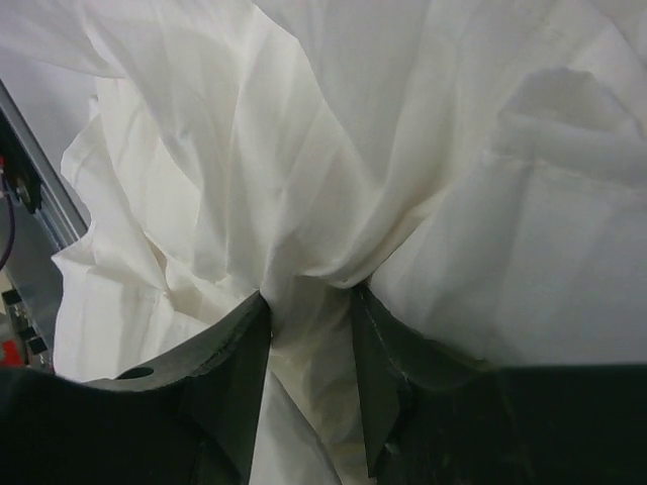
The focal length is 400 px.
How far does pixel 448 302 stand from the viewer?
0.372ft

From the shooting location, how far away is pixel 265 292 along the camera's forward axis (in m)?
0.14

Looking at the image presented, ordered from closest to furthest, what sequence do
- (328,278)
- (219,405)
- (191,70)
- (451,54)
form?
(219,405), (451,54), (328,278), (191,70)

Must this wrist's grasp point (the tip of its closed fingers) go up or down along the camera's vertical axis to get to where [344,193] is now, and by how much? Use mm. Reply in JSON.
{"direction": "up", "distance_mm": 36}

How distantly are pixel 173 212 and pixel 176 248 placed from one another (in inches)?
0.68

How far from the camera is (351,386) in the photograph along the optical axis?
151 mm

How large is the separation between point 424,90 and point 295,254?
6.4cm

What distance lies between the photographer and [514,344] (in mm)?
107

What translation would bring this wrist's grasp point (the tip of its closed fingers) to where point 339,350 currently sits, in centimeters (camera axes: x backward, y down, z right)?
(0.0, 2.0, 1.0)

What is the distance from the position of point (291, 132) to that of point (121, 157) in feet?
0.40

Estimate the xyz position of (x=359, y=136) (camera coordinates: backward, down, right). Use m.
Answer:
(-0.124, -0.034, 0.010)

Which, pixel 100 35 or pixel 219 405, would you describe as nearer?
pixel 219 405

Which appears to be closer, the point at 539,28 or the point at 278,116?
the point at 539,28

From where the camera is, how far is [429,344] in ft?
0.30

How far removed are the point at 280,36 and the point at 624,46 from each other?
0.10m

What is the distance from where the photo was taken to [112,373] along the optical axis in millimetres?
231

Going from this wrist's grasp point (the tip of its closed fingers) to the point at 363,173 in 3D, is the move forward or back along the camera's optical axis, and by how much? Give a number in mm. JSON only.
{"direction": "back", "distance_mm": 22}

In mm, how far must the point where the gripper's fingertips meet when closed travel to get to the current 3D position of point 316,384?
33

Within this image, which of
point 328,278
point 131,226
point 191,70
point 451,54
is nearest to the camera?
point 451,54

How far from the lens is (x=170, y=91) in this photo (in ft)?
0.56

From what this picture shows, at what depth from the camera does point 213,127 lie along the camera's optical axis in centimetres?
16.5

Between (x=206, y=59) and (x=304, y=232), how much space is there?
8.9 cm

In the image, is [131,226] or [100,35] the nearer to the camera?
[100,35]

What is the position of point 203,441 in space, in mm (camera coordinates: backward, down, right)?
(-68, 34, -21)

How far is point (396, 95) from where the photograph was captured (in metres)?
0.12

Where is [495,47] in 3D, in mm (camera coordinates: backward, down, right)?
(-98, -49, 42)
